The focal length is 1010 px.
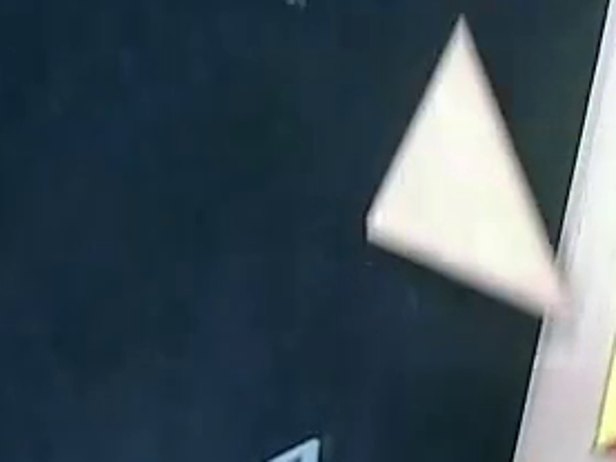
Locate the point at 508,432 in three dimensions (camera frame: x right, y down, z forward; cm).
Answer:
(3.2, 3.2, 15.6)

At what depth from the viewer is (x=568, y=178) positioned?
0.518 ft

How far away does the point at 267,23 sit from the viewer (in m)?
0.162

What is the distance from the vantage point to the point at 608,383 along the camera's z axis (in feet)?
0.496

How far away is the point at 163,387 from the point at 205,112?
0.143 ft

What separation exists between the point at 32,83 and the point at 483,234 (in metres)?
0.074

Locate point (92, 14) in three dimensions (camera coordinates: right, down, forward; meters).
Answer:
(-0.033, -0.033, 0.164)

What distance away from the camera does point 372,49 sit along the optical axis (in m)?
0.161

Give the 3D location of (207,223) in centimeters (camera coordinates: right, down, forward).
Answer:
(-1.6, -0.1, 16.0)

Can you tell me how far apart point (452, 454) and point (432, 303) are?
0.024 meters

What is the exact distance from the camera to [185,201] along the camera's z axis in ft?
0.528

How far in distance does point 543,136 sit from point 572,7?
0.021 metres

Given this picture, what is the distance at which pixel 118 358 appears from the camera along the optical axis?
160 millimetres

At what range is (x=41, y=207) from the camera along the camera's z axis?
0.162 meters

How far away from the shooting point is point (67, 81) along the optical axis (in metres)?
0.163

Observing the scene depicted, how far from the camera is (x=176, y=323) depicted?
0.160 metres

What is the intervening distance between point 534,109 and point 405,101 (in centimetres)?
2.0

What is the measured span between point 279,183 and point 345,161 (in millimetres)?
11
